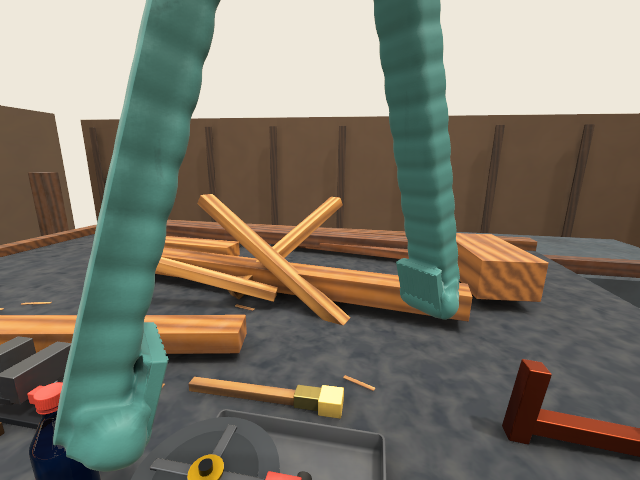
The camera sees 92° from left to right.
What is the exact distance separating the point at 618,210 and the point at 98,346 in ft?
14.37

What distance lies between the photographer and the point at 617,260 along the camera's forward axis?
6.300 feet

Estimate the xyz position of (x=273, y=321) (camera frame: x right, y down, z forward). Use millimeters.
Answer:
(-127, 223, 846)

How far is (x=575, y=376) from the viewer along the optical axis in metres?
0.64

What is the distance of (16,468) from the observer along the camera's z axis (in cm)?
43.5

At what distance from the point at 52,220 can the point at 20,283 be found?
5.906 ft

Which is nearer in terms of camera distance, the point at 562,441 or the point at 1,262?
the point at 562,441

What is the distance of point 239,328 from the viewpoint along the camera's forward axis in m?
0.67

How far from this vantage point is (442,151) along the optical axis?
199mm

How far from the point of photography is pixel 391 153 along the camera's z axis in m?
3.42

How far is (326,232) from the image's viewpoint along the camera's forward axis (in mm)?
1525

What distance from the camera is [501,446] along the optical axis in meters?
0.48

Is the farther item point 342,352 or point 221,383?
point 342,352

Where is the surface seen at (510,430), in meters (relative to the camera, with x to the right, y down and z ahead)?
(0.299, 0.299, 0.485)

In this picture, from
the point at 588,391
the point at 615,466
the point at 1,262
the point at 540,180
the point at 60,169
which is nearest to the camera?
the point at 615,466

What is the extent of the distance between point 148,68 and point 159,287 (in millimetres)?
1102

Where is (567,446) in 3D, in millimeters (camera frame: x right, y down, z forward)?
(385, 321, 481)

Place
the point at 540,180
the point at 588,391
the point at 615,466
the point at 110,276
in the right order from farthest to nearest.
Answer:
the point at 540,180
the point at 588,391
the point at 615,466
the point at 110,276

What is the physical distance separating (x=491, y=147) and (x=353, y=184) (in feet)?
4.85

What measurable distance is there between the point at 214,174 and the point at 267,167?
2.217ft

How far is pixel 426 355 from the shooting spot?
0.70 m

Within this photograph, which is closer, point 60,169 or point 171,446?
point 171,446

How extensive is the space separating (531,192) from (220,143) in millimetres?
3524
